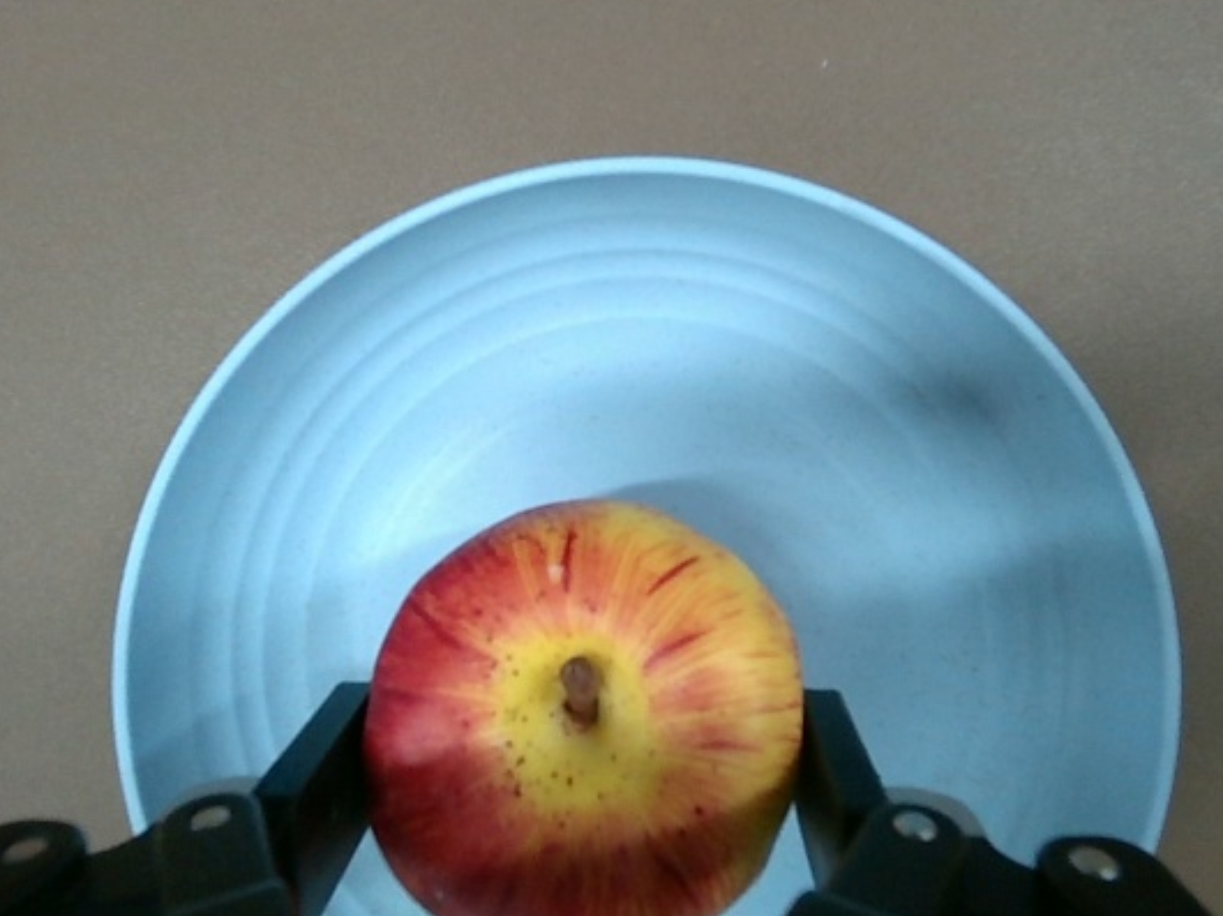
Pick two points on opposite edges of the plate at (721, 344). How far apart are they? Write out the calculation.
Physical size: about 18.3 cm
Edges: (153, 484), (1149, 520)
Apparent size = sqrt((1149 - 153)^2 + (520 - 484)^2) = 997 px
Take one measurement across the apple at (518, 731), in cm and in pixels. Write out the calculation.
Physical size: about 6.5 cm
Edges: (365, 731), (799, 731)
Apparent size = 799 - 365 = 434 px
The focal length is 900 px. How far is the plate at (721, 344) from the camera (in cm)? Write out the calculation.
Distance from the camera = focal length * physical size / apparent size = 900 * 18.3 / 997 = 16.5 cm
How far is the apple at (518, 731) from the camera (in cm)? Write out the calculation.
Distance from the camera = focal length * physical size / apparent size = 900 * 6.5 / 434 = 13.5 cm
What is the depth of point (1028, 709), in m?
0.18
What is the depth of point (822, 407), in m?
0.18
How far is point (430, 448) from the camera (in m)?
0.19
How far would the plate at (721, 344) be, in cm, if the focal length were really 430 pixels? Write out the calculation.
Distance from the camera = focal length * physical size / apparent size = 430 * 18.3 / 997 = 7.9 cm
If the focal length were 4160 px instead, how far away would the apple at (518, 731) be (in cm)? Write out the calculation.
Distance from the camera = focal length * physical size / apparent size = 4160 * 6.5 / 434 = 62.3 cm
